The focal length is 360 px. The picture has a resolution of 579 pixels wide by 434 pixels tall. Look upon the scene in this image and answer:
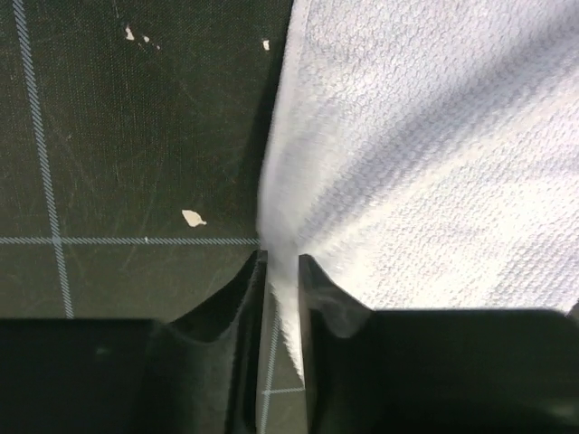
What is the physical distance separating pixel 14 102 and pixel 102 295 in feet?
0.297

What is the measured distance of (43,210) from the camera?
0.149 m

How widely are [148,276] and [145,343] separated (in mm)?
150

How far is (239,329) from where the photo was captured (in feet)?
0.240

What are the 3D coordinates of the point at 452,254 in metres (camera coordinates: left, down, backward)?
(-0.091, 0.020, -0.197)

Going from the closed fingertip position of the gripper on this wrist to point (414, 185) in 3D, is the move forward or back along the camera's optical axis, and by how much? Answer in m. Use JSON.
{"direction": "forward", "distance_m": 0.020}

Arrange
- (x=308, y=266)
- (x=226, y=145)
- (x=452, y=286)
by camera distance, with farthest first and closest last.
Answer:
(x=452, y=286) > (x=226, y=145) > (x=308, y=266)

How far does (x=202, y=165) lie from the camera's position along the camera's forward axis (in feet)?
0.506

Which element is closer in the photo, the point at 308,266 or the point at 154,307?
the point at 308,266

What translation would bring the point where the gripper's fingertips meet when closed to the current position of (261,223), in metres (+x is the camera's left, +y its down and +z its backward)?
(0.011, -0.016, -0.021)

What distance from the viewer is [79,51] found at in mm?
128

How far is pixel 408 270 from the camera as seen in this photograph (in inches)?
7.68

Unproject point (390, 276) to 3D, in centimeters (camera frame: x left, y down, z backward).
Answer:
(-5.5, 3.1, -19.4)

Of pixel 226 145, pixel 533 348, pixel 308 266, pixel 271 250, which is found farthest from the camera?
pixel 271 250

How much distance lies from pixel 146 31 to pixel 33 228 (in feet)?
0.312

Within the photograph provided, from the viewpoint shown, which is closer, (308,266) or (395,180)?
(308,266)

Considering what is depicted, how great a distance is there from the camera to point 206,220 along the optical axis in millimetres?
166

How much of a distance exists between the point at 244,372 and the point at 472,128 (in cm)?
14.8

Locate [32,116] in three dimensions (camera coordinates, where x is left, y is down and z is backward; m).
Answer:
(0.098, -0.039, -0.133)

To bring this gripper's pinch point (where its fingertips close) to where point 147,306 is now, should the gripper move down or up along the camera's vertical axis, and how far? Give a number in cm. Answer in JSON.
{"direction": "down", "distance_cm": 2.6}

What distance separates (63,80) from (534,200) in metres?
0.228

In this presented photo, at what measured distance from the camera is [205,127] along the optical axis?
148 millimetres

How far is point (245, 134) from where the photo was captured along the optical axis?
6.00 inches

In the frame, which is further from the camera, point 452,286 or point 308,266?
point 452,286

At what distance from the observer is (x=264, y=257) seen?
144 mm

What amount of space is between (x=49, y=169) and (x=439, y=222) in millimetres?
182

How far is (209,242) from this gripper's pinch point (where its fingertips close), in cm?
4.2
